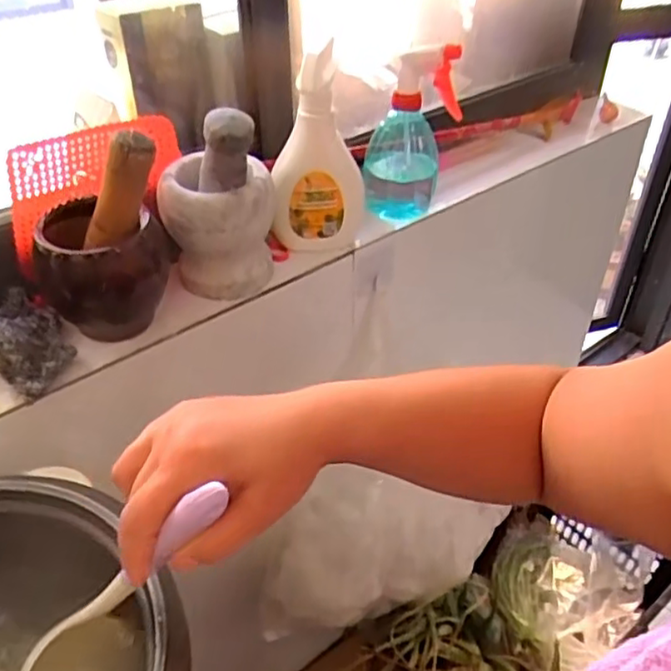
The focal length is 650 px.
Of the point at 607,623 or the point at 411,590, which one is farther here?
the point at 607,623

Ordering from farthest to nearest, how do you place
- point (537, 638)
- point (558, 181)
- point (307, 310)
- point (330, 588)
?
point (537, 638), point (558, 181), point (330, 588), point (307, 310)

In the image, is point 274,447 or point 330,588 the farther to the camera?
point 330,588

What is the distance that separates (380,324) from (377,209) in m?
0.136

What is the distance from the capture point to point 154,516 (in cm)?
32.4

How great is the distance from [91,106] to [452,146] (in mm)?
445

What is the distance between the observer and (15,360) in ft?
1.673

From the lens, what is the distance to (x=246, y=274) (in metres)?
0.629

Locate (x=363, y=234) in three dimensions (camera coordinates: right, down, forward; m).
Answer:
(0.033, -0.118, 0.761)

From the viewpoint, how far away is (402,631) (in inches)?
37.81

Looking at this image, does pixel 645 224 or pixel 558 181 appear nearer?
pixel 558 181

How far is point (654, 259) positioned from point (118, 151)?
1960 millimetres

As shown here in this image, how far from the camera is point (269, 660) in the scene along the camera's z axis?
1164 millimetres

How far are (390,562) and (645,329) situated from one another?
167.6cm

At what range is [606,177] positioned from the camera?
1.024m

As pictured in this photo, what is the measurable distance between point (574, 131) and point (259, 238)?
588 mm

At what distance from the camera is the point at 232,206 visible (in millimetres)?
557

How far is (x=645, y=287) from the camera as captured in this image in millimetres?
2119

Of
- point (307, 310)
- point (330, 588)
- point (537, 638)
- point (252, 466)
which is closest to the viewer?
point (252, 466)

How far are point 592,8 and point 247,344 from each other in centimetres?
73.1

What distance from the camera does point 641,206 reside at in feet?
6.627

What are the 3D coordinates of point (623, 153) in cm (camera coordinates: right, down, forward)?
(44.1, -27.9, 99.9)

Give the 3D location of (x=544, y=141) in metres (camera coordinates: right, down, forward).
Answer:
(0.294, -0.274, 0.918)
